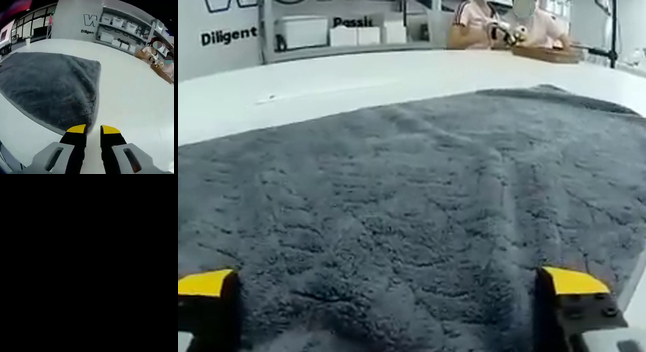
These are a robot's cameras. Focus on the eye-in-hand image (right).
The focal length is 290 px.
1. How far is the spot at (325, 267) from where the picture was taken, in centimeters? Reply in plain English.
The spot at (325, 267) lies at roughly 12.3 cm from the camera.
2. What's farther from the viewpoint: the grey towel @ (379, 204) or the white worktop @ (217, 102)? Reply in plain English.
Of the grey towel @ (379, 204) and the white worktop @ (217, 102), the one sitting further away is the white worktop.
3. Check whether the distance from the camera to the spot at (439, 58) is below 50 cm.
No.
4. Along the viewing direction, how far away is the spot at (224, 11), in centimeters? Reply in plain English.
Seen from the camera, the spot at (224, 11) lies at a depth of 179.4 cm.
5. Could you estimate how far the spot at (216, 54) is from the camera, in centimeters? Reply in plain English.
The distance from the camera to the spot at (216, 54) is 192.2 cm.
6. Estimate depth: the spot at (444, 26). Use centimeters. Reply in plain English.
The spot at (444, 26) sits 165.6 cm from the camera.
